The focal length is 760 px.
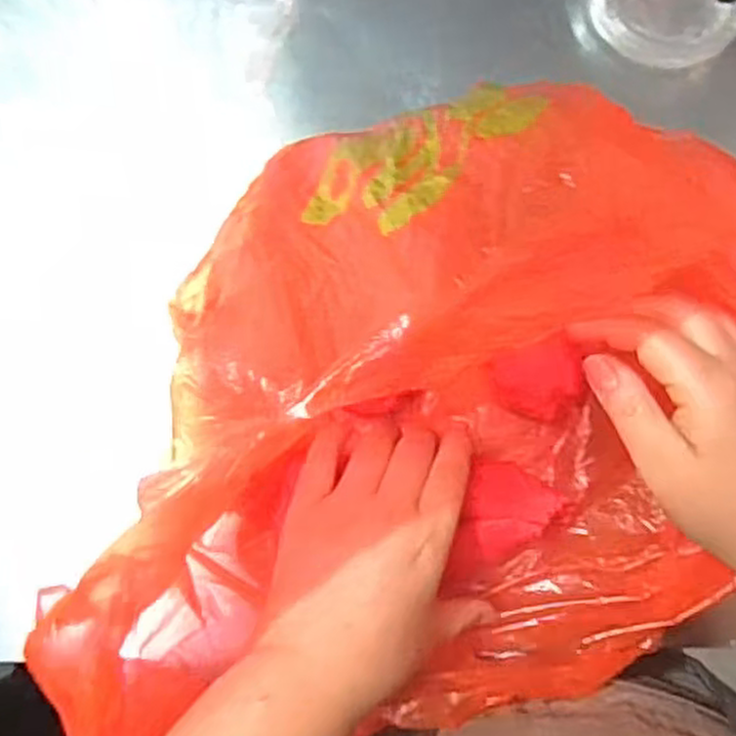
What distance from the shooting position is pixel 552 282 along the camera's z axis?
25.3 cm

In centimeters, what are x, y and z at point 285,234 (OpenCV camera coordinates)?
(-3.7, -6.2, 34.8)

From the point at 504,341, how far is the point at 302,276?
9.9cm

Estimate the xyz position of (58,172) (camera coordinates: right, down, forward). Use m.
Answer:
(-0.198, -0.127, 0.501)

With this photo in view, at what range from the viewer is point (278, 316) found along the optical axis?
299 mm

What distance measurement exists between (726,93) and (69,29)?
47.2cm

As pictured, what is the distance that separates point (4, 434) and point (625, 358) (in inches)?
14.84

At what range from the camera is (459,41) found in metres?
0.476

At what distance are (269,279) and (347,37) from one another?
246mm

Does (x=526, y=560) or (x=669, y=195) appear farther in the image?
(x=526, y=560)

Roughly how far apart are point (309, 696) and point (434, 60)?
0.373 meters

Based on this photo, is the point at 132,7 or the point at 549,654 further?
the point at 132,7

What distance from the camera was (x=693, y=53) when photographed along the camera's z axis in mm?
452

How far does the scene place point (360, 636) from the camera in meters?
0.329

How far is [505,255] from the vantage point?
24.5 cm

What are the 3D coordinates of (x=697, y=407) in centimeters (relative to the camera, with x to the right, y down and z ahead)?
(13.5, 1.6, 30.3)

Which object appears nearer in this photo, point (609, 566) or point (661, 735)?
point (661, 735)

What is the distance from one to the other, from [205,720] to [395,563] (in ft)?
0.319

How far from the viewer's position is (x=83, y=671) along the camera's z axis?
26.4 cm

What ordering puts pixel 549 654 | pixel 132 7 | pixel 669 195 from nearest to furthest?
1. pixel 669 195
2. pixel 549 654
3. pixel 132 7

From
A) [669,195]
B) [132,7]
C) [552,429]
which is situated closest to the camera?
[669,195]

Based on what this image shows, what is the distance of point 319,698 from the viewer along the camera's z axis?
31.4cm

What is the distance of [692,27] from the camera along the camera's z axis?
0.453m
